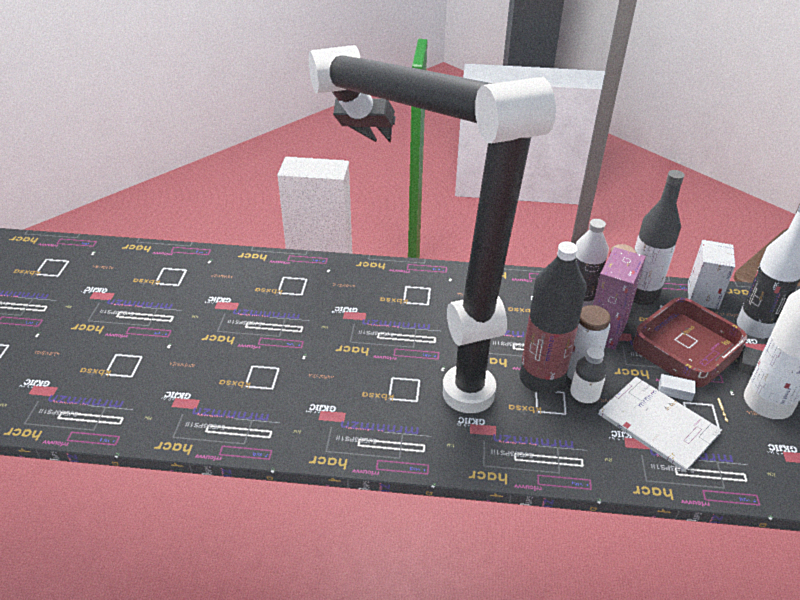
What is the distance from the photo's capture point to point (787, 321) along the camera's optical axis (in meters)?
1.253

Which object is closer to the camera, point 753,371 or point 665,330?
point 753,371

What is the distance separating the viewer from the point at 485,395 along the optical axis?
135.4 cm

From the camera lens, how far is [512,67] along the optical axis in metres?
3.341

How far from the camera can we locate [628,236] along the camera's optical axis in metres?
3.394

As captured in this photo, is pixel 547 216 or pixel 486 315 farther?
pixel 547 216

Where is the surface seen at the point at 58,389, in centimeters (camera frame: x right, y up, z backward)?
(-64.0, -16.8, -140.0)

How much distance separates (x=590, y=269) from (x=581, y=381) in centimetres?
28.5

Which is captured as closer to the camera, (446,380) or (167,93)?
(446,380)

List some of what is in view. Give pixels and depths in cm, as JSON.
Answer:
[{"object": "bottle", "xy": [553, 322], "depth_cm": 128.7}]

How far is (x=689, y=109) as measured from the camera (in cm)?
370.3

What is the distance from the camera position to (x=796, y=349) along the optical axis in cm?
125.7

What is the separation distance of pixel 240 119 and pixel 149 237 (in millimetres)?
924

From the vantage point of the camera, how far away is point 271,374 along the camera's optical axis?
56.48 inches

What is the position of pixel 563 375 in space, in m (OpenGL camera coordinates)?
(0.304, -0.140, -1.388)

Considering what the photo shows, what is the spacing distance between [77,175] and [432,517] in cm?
231.7

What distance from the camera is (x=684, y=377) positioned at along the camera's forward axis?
1.423m

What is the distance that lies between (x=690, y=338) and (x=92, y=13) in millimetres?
2784
